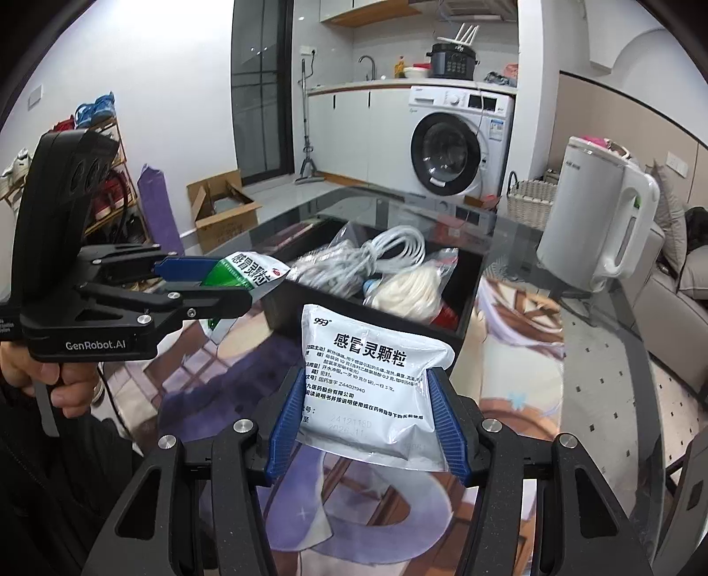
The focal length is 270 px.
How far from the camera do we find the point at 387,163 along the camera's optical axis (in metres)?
1.706

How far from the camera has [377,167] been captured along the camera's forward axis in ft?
5.884

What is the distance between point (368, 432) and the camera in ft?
0.340

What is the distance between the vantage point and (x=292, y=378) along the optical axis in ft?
0.348

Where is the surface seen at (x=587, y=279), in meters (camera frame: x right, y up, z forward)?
(0.346, 0.044, 0.320)

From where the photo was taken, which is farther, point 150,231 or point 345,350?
point 150,231

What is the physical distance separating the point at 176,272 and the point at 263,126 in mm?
2388

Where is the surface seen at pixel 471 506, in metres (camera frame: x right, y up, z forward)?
(0.070, -0.133, 0.136)

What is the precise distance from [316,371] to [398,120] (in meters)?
1.817

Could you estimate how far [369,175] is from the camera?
1.888 meters

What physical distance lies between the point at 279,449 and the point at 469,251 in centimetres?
22.5

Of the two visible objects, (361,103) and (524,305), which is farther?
(361,103)

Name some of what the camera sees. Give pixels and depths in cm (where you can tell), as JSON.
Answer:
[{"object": "silver sachet", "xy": [372, 390], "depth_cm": 11.6}, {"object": "table", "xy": [620, 399]}]

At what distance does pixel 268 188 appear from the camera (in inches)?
85.95

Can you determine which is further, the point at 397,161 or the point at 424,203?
the point at 397,161

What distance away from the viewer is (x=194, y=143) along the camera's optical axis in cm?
105.6

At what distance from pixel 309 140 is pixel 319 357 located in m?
2.573

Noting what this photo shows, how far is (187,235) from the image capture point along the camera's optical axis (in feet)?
4.223
